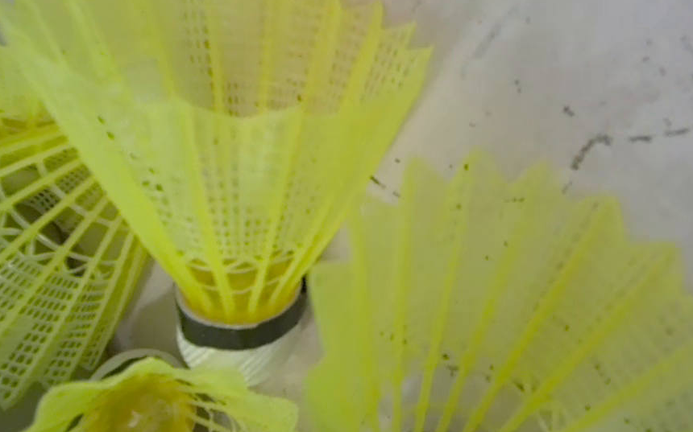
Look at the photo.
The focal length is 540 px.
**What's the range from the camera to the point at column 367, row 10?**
11.3 cm.

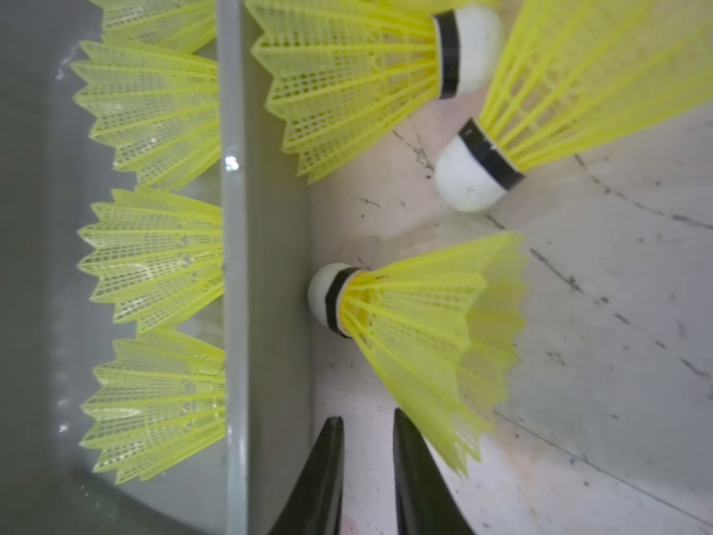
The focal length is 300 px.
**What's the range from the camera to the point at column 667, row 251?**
9.2 cm.

